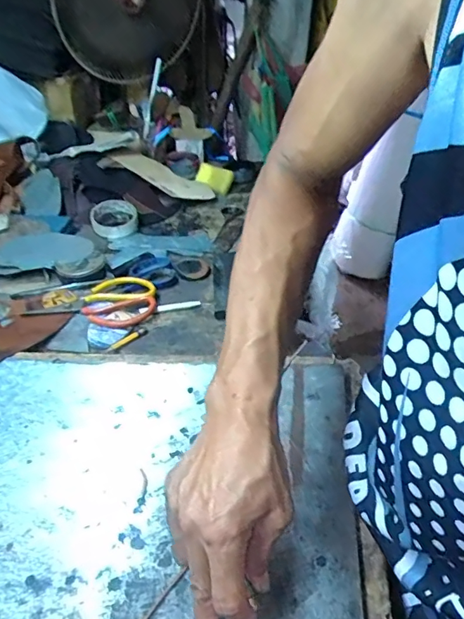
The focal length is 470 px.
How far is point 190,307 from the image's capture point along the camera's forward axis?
0.67 metres

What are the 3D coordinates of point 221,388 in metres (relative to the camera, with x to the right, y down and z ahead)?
(-0.008, 0.057, 0.343)

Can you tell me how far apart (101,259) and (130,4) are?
618 millimetres

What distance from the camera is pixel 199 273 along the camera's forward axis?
73.3 cm

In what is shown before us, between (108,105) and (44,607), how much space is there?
3.715ft

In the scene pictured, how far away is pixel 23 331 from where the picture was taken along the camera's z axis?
64.4cm

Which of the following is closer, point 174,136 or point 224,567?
point 224,567

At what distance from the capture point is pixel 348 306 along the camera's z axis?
6.467 ft

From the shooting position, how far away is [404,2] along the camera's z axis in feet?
0.75

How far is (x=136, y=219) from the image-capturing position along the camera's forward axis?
35.36 inches

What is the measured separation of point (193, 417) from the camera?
480mm

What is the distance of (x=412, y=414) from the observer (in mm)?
241

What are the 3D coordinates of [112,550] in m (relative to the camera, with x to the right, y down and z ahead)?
(-0.097, 0.196, 0.383)

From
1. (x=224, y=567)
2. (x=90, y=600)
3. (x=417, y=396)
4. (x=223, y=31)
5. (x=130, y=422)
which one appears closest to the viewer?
(x=417, y=396)

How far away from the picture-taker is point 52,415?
0.50 metres

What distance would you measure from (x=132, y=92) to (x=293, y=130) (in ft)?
3.37

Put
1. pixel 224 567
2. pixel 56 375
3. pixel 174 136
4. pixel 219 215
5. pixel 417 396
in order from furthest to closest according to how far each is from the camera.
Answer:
pixel 174 136
pixel 219 215
pixel 56 375
pixel 224 567
pixel 417 396

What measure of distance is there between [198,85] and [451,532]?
145.4 cm

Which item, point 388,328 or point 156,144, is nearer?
point 388,328

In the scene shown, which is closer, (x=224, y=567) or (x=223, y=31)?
(x=224, y=567)

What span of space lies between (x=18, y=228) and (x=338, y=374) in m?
0.63

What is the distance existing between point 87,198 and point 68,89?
1.167 feet

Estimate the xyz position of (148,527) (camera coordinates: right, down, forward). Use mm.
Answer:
(-70, 183, 397)
